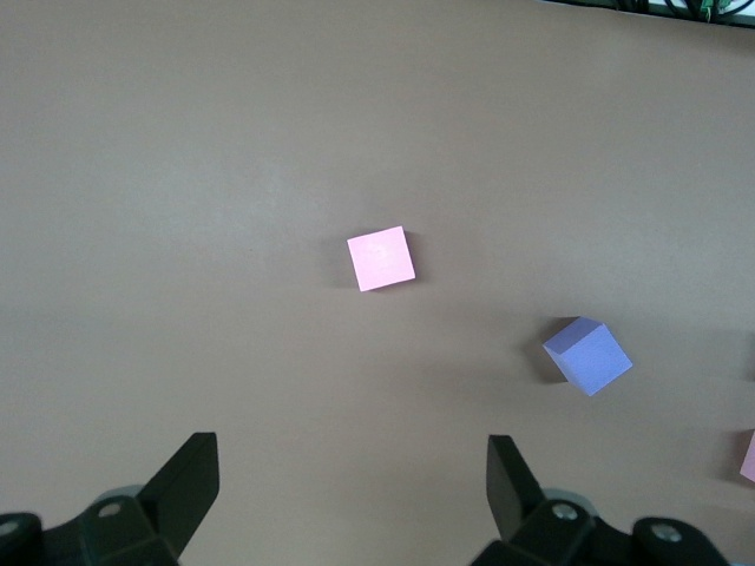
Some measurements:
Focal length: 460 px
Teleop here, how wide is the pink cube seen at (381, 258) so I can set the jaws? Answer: Around 0.062 m across.
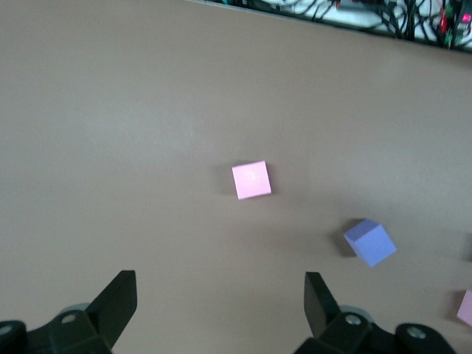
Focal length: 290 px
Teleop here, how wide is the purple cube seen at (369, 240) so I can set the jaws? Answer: Around 0.070 m across.
